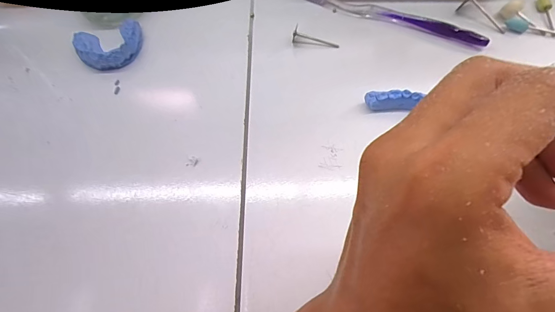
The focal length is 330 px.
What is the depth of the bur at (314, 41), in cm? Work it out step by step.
Edges: (295, 25), (339, 48)
Real size ≈ 4.6 cm
Apparent size = sqrt((339 - 295)^2 + (48 - 25)^2) = 50 px
Depth = focal length * real size / apparent size = 330 * 4.6 / 50 = 30.4 cm
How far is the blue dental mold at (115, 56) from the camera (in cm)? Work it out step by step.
Edges: (75, 50), (143, 34)
Real size ≈ 6.7 cm
Apparent size = sqrt((143 - 75)^2 + (50 - 34)^2) = 70 px
Depth = focal length * real size / apparent size = 330 * 6.7 / 70 = 31.6 cm
